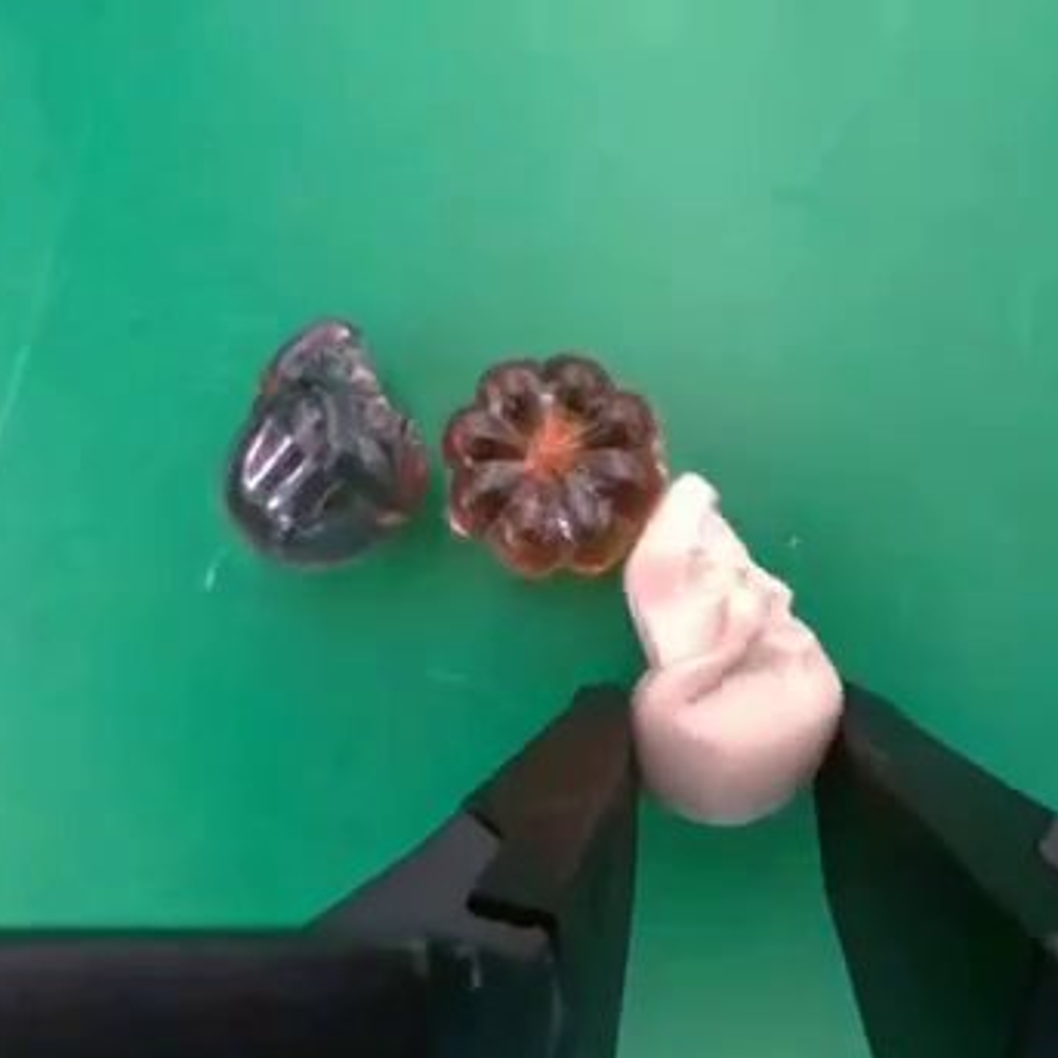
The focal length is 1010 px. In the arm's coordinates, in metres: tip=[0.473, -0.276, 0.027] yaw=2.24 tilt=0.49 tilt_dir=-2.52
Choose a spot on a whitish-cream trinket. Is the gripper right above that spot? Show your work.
Whitish-cream trinket: at (723, 664)
Spot straight below the gripper: (732, 728)
Offset right in the picture ≈ -0.002 m
Offset up in the picture ≈ 0.007 m
Picture right, in the arm's axes = (cos(yaw), sin(yaw)) = (cos(2.24), sin(2.24)) = (-0.620, 0.784)
Picture up, in the arm's axes = (-sin(yaw), cos(yaw)) = (-0.784, -0.620)
Move = offset right * picture right + offset up * picture up = -0.002 * (-0.620, 0.784) + 0.007 * (-0.784, -0.620) = (-0.004, -0.006) m
Target = tip + move = (0.473, -0.276) + (-0.004, -0.006) = (0.469, -0.282) m
Distance to move = sqrt((-0.004)^2 + (-0.006)^2) = 0.007 m
Lined up (within 0.02 m)? 0.007 < 0.02, so yes
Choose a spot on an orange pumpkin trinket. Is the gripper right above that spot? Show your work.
Orange pumpkin trinket: at (550, 467)
Spot straight below the gripper: (732, 728)
Offset right in the picture ≈ -0.020 m
Offset up in the picture ≈ 0.027 m
Picture right, in the arm's axes = (cos(yaw), sin(yaw)) = (cos(2.24), sin(2.24)) = (-0.620, 0.784)
Picture up, in the arm's axes = (-sin(yaw), cos(yaw)) = (-0.784, -0.620)
Move = offset right * picture right + offset up * picture up = -0.020 * (-0.620, 0.784) + 0.027 * (-0.784, -0.620) = (-0.009, -0.032) m
Target = tip + move = (0.473, -0.276) + (-0.009, -0.032) = (0.464, -0.308) m
Distance to move = sqrt((-0.009)^2 + (-0.032)^2) = 0.033 m
Lined up (within 0.02 m)? 0.033 >= 0.02, so no
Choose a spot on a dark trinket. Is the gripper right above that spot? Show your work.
Dark trinket: at (328, 451)
Spot straight below the gripper: (732, 728)
Offset right in the picture ≈ -0.042 m
Offset up in the picture ≈ 0.028 m
Picture right, in the arm's axes = (cos(yaw), sin(yaw)) = (cos(2.24), sin(2.24)) = (-0.620, 0.784)
Picture up, in the arm's axes = (-sin(yaw), cos(yaw)) = (-0.784, -0.620)
Move = offset right * picture right + offset up * picture up = -0.042 * (-0.620, 0.784) + 0.028 * (-0.784, -0.620) = (0.004, -0.050) m
Target = tip + move = (0.473, -0.276) + (0.004, -0.050) = (0.477, -0.326) m
Distance to move = sqrt(0.004^2 + (-0.050)^2) = 0.050 m
Lined up (within 0.02 m)? 0.050 >= 0.02, so no
